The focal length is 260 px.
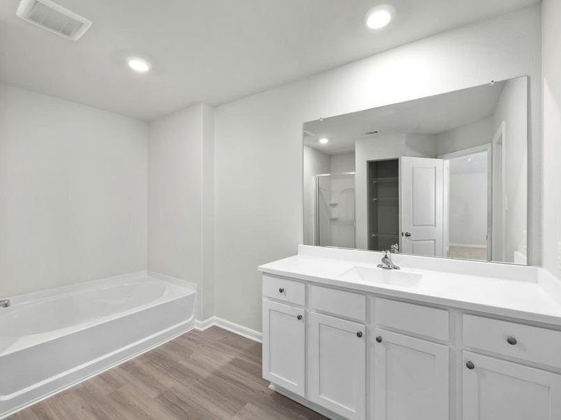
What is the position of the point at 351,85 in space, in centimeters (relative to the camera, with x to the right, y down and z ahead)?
(57, -100, 208)

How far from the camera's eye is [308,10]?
1546 mm

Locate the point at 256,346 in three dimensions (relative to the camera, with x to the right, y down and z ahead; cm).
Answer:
(-23, 132, 255)

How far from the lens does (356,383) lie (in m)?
1.46

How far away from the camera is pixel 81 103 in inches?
116

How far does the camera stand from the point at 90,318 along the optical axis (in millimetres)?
2890

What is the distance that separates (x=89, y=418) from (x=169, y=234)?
1.88 m

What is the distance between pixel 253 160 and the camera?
2687mm

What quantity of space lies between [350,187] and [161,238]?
2.50 metres

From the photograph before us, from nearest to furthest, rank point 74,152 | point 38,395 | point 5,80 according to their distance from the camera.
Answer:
point 38,395
point 5,80
point 74,152

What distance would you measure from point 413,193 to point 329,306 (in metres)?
1.00

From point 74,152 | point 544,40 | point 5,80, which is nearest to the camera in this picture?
point 544,40

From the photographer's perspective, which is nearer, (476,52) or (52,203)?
(476,52)

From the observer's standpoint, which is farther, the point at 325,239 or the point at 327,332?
the point at 325,239

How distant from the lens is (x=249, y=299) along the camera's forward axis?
273cm

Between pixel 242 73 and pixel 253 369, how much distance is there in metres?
2.50

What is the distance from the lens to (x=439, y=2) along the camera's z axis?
4.80ft

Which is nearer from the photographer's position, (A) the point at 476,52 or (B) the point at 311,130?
(A) the point at 476,52

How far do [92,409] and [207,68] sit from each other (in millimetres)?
2646

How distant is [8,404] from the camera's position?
1759 millimetres

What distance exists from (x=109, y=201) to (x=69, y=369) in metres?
1.83

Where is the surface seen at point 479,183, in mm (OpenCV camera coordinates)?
(1263, -171, 1641)

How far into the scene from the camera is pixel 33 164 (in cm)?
264
